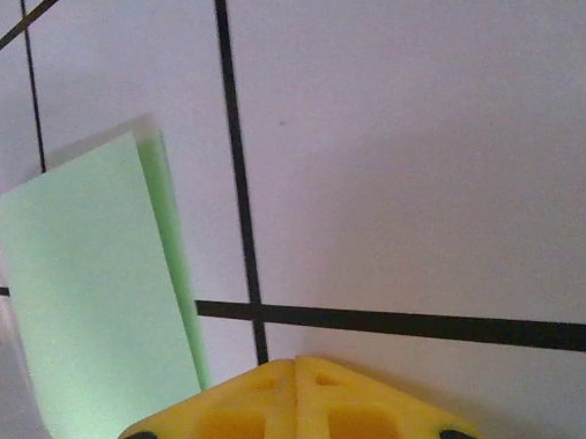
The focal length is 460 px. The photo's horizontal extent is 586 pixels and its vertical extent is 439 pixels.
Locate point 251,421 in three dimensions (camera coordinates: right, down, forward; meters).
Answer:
(-0.006, 0.031, 0.071)

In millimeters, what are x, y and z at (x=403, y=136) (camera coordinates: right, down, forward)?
(19, -14, 77)

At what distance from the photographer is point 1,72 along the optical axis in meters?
0.18

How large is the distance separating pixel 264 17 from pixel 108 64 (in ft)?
0.20

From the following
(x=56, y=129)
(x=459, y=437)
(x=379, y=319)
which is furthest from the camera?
(x=56, y=129)

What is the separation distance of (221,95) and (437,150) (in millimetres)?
52

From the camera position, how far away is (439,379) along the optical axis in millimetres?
77

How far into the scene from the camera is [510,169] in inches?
2.64

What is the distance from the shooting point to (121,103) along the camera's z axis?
0.418 feet

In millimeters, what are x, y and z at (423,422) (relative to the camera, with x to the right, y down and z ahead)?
(19, 29, 65)

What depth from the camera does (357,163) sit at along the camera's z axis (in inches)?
3.25

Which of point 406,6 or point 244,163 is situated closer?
point 406,6

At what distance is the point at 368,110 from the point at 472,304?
3.7 cm

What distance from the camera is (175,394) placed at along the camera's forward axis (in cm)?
12.4

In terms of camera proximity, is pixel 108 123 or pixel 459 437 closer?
pixel 459 437

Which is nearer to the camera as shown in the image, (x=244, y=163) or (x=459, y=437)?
(x=459, y=437)

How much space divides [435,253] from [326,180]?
24 millimetres

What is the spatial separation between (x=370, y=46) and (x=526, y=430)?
6.6cm

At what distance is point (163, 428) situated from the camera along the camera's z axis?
0.07 metres

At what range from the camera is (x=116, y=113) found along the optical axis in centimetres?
13.0

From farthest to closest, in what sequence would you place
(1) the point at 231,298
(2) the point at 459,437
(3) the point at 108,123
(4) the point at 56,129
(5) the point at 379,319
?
(4) the point at 56,129 → (3) the point at 108,123 → (1) the point at 231,298 → (5) the point at 379,319 → (2) the point at 459,437

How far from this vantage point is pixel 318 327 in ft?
0.30

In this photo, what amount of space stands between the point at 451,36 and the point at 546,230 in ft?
0.11
